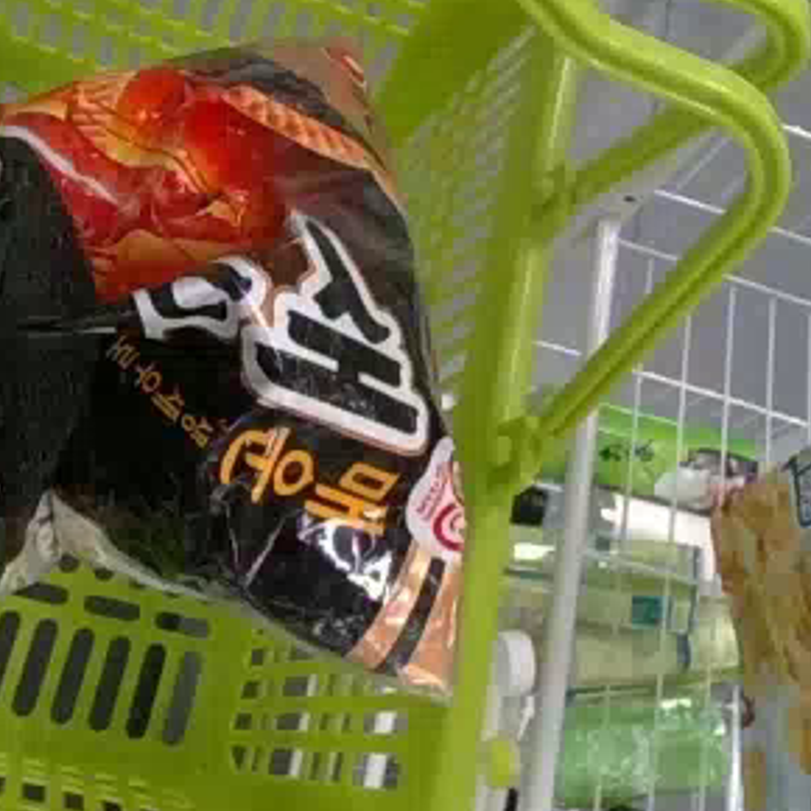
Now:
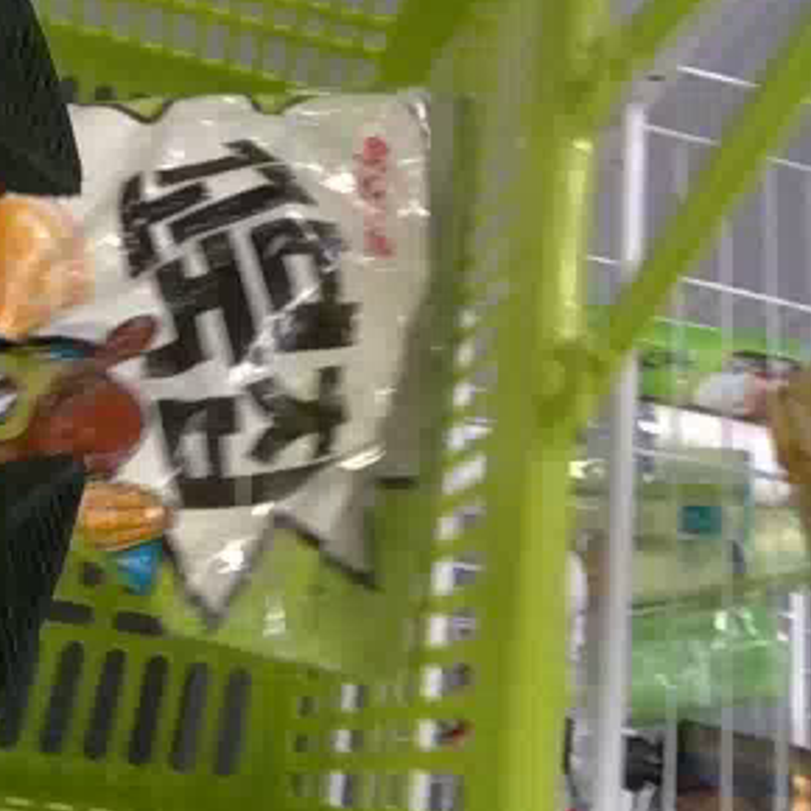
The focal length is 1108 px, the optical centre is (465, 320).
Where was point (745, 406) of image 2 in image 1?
[704, 501]
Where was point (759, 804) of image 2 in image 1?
out of view
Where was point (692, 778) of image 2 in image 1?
out of view
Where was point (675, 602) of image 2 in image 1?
[619, 689]
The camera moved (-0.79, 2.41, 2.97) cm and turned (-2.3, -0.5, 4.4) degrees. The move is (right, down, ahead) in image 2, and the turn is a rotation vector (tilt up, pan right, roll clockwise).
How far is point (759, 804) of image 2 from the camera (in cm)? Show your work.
Match in image 1: out of view, so can't triangulate
Depth ≈ 62.4 cm
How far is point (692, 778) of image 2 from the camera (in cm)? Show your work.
Match in image 1: out of view, so can't triangulate
Depth ≈ 63.4 cm
